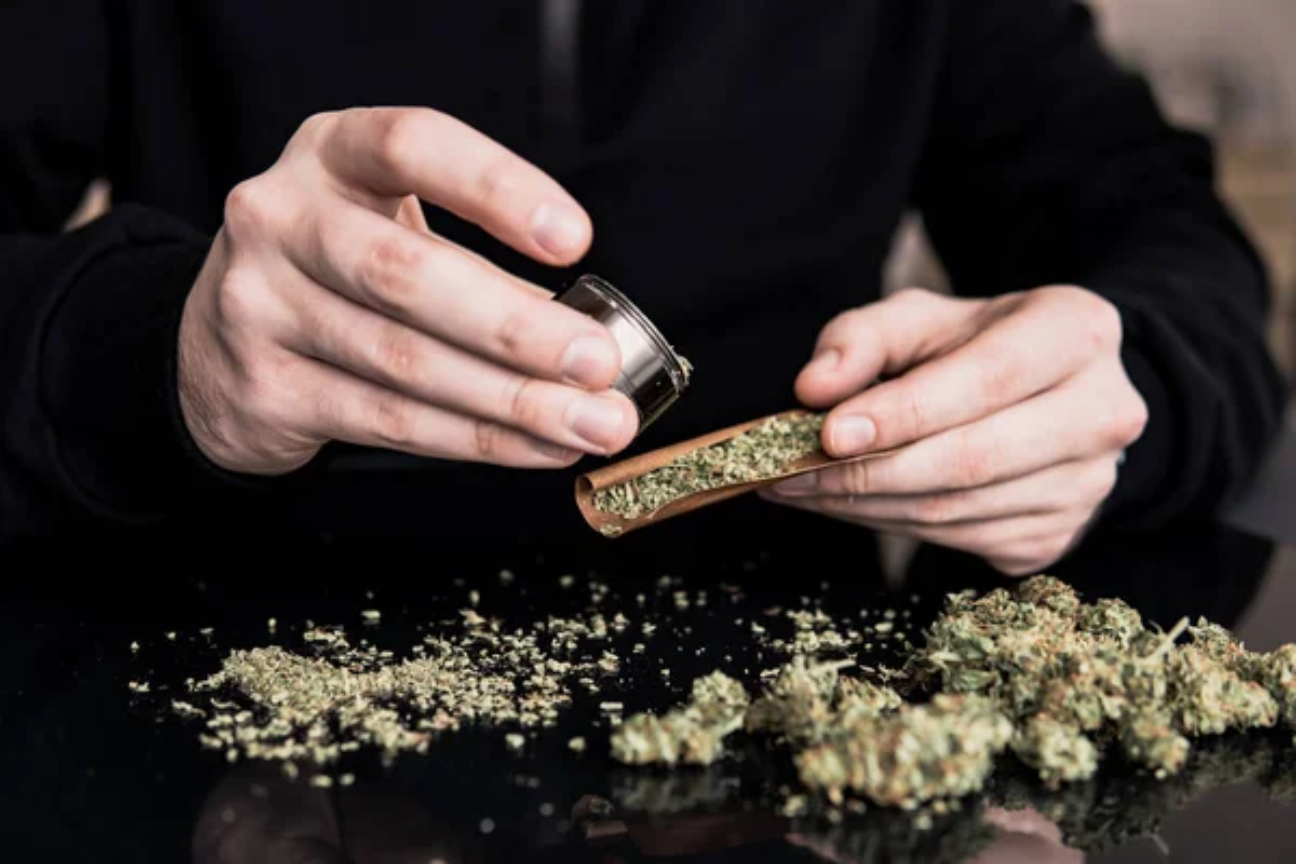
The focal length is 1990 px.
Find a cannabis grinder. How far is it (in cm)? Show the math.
Position in the image: (636, 348)
Endpoints: (584, 275), (670, 405)
Span in the image = sqrt((670 - 584)^2 + (405 - 275)^2) = 156 px
True span: about 4.0 cm
Distance = focal length * true span / span in the image = 1990 * 4.0 / 156 = 51.0 cm
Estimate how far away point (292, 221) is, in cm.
48.8
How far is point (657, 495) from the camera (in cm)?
55.9
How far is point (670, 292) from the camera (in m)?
0.744
